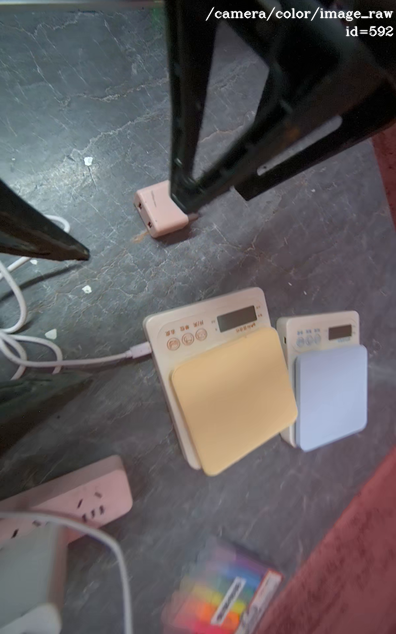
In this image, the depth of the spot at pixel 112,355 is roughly 0.217m.
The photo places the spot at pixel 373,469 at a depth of 0.402m.
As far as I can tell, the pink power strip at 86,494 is 0.187m from the camera.
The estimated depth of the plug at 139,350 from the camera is 0.208m.
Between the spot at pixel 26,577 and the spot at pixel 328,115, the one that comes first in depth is the spot at pixel 328,115.
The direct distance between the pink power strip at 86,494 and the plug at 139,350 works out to 0.125m.
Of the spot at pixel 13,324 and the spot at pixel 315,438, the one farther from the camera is the spot at pixel 315,438.
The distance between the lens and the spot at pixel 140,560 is 0.237m.
